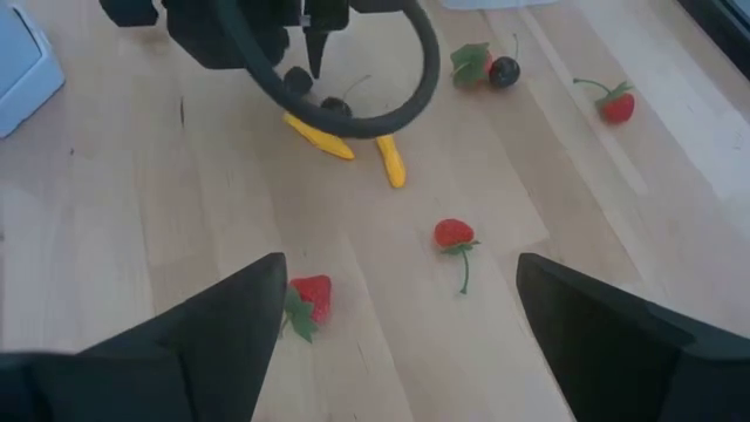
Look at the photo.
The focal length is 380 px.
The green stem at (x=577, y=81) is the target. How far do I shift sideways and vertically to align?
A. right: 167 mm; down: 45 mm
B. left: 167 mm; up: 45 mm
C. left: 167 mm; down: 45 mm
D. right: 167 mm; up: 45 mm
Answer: D
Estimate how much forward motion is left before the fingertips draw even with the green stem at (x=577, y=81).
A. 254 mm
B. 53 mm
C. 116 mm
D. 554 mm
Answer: A
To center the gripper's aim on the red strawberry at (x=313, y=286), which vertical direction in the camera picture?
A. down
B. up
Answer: A
